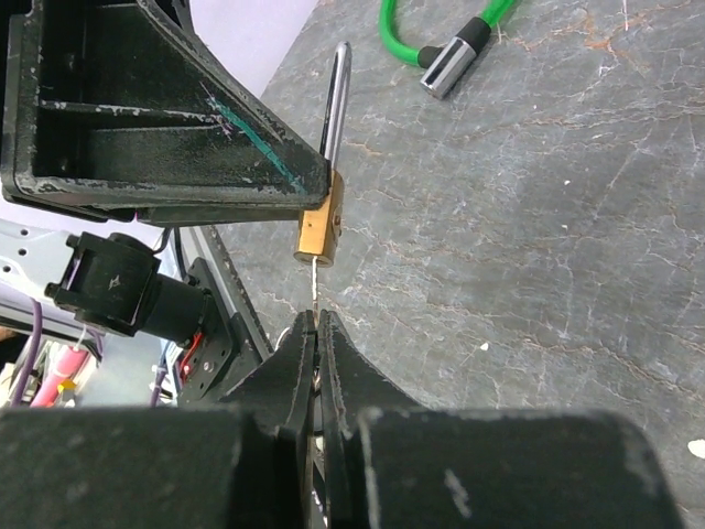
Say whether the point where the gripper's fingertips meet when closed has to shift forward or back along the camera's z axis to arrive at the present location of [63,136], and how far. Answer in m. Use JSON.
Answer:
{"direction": "back", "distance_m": 0.020}

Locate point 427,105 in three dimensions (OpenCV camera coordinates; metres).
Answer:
(0.058, -0.123, 0.371)

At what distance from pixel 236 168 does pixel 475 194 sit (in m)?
0.199

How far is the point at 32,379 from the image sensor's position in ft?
3.780

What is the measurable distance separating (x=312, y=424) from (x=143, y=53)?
11.7 cm

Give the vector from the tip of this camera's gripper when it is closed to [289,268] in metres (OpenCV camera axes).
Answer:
(-0.047, -0.014, 0.279)

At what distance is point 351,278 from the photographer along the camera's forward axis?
1.170 ft

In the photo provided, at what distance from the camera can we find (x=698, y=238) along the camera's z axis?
20.2 cm

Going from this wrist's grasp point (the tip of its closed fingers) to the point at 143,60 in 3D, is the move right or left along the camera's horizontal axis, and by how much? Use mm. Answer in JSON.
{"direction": "left", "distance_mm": 50}

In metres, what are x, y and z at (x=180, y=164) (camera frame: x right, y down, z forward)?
(-0.050, -0.029, 0.134)

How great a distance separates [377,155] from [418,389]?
0.202 m

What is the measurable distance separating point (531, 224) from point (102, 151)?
212 millimetres

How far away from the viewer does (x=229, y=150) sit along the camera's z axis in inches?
5.28

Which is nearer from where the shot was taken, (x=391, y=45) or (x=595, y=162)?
(x=595, y=162)

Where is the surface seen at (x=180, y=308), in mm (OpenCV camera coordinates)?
(-175, 44, 472)

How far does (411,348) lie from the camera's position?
28.9 centimetres

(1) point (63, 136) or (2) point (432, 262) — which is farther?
(2) point (432, 262)

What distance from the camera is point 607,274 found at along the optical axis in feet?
0.731

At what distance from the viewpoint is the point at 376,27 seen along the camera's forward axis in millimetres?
488

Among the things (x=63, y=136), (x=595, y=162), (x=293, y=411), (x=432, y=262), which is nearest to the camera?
(x=293, y=411)

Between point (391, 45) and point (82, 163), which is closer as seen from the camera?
point (82, 163)

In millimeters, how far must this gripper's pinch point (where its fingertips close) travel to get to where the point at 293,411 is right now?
77

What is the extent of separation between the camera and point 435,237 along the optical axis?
31.1 centimetres

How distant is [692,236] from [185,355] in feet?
1.476

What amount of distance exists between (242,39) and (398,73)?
0.370m

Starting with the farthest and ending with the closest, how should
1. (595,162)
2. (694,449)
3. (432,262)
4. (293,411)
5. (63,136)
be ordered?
(432,262) → (595,162) → (694,449) → (63,136) → (293,411)

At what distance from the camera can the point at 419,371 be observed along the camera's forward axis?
0.278 meters
